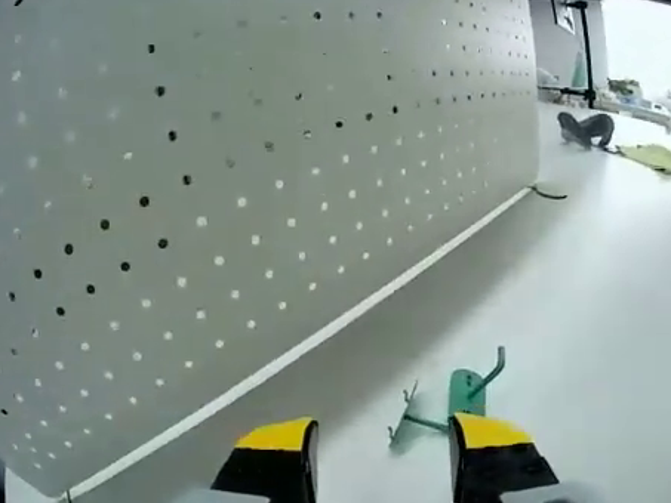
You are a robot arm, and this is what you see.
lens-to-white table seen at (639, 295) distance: 18 cm
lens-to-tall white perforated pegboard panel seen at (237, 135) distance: 16 cm
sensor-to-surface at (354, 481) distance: 14 cm
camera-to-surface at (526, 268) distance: 26 cm
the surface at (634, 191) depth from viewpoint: 34 cm
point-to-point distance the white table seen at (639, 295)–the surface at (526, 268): 12 cm
